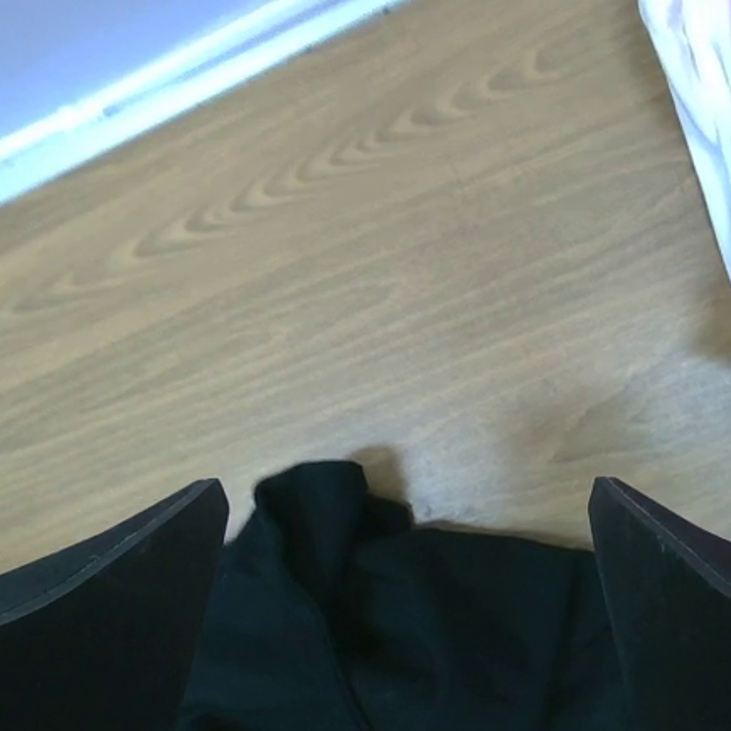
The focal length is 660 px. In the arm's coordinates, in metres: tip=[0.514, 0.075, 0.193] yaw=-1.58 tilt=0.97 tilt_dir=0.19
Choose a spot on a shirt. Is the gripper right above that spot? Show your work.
Shirt: at (410, 674)
Spot straight below the gripper: (515, 472)
Gap right in the picture ≈ -0.036 m
Gap up in the picture ≈ -0.080 m
Picture right, in the arm's axes = (cos(yaw), sin(yaw)) = (cos(-1.58), sin(-1.58)) = (-0.009, -1.000)
Picture up, in the arm's axes = (-sin(yaw), cos(yaw)) = (1.000, -0.009)
Move = gap right * picture right + gap up * picture up = -0.036 * (-0.009, -1.000) + (-0.080) * (1.000, -0.009) = (-0.080, 0.037) m
Goal = tip + move = (0.514, 0.075) + (-0.080, 0.037) = (0.434, 0.112) m
Length of the move = sqrt((-0.080)^2 + 0.037^2) = 0.088 m
Lined up (within 0.02 m)? 0.088 >= 0.02, so no
